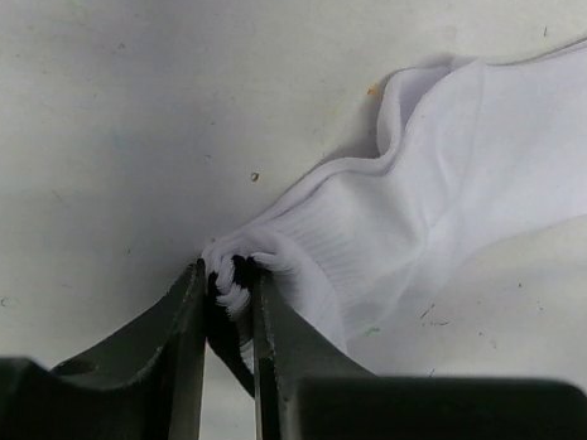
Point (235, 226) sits 14.9 centimeters from the camera.
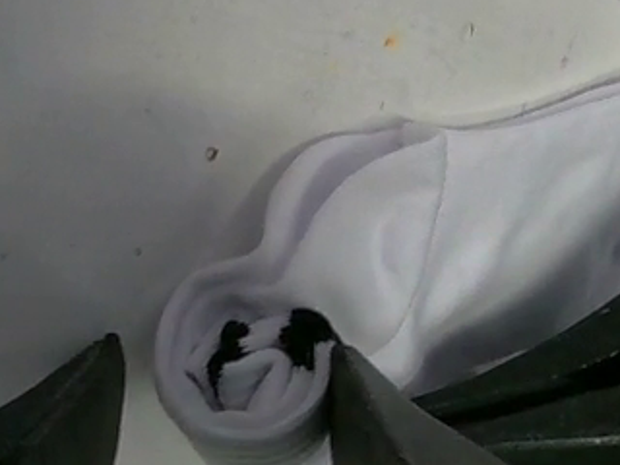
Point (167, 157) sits 13.6 centimeters from the camera.
